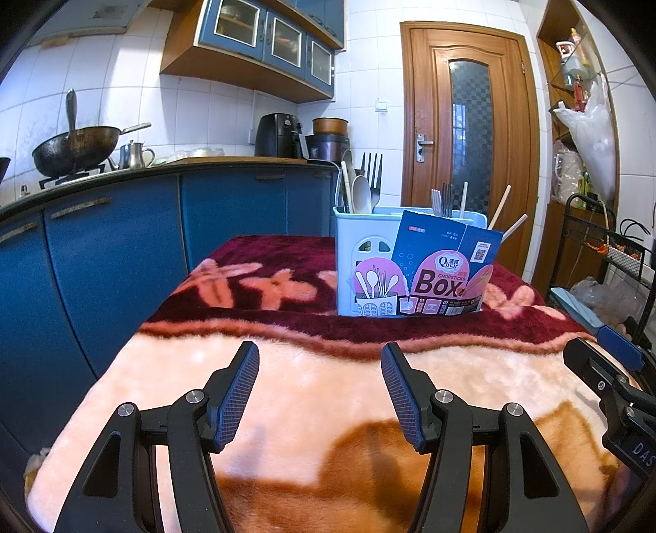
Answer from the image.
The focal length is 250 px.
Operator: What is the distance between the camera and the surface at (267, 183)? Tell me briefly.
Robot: It's roughly 84.7cm from the lens.
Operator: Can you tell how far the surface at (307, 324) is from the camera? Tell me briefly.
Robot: 24.3cm or so.
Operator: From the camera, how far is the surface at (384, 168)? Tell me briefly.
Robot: 144.9cm, roughly.
